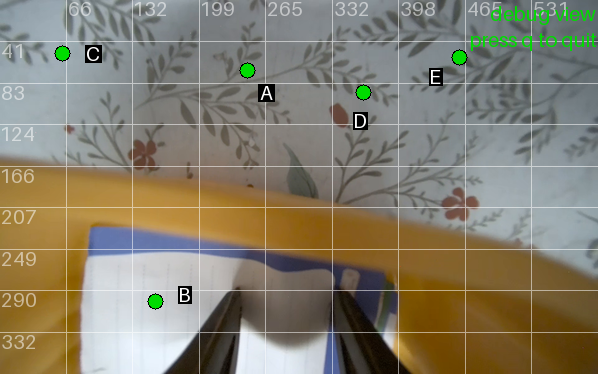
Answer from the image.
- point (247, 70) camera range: 9 centimetres
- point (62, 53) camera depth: 9 centimetres
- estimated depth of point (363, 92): 9 centimetres
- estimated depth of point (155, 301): 10 centimetres
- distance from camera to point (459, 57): 8 centimetres
